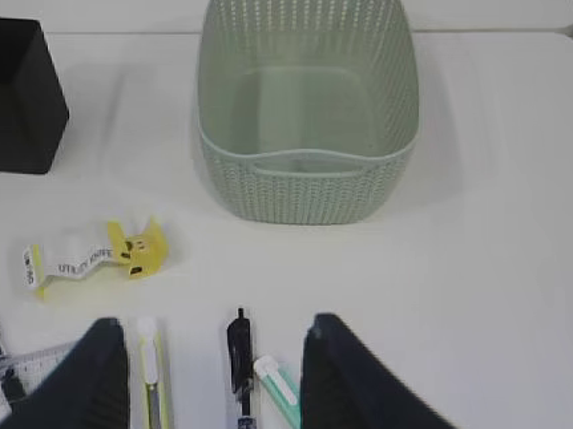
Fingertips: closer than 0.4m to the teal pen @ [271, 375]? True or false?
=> True.
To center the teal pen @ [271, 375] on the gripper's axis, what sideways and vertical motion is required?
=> 0.042m to the right and 0.195m down.
